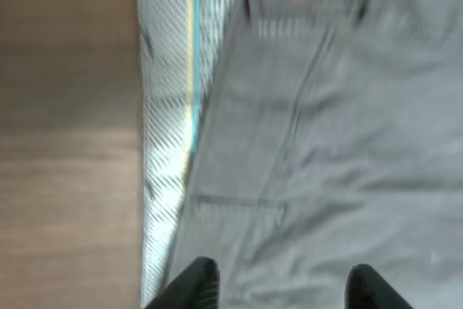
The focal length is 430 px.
Question: how far is the grey cloth at (451, 140) in front of gripper along the direction its pointing
Answer: Approx. 14.3 centimetres.

Question: Sideways, where's the grey cloth at (451, 140) compared to the fingertips?
Answer: For the grey cloth at (451, 140): 9.4 centimetres to the right.

